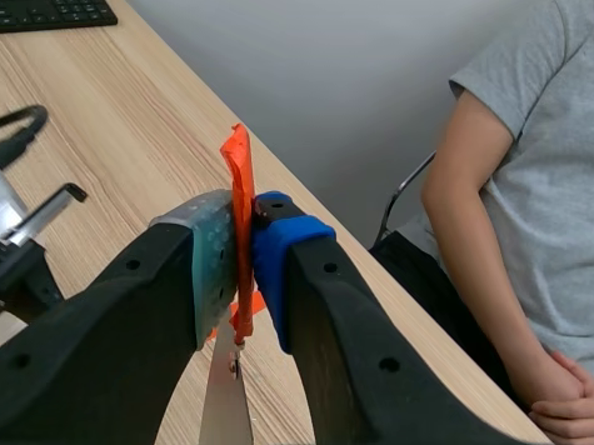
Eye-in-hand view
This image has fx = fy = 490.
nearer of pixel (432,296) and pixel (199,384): Pixel (199,384).
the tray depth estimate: No tray in this image.
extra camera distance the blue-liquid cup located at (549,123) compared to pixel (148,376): No blue-liquid cup visible.
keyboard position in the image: (0,4)
